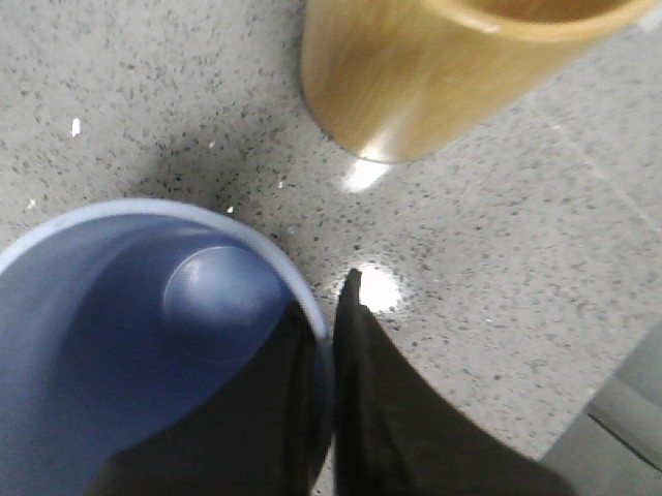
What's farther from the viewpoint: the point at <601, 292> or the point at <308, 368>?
The point at <601, 292>.

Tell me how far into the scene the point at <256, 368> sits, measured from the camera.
0.088 meters.

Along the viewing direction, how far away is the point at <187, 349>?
0.193 meters.

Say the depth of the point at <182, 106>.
0.219 meters.

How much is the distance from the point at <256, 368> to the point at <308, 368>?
0.017 meters.

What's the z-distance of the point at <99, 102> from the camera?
0.216 meters.

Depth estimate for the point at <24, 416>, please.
0.120 meters.

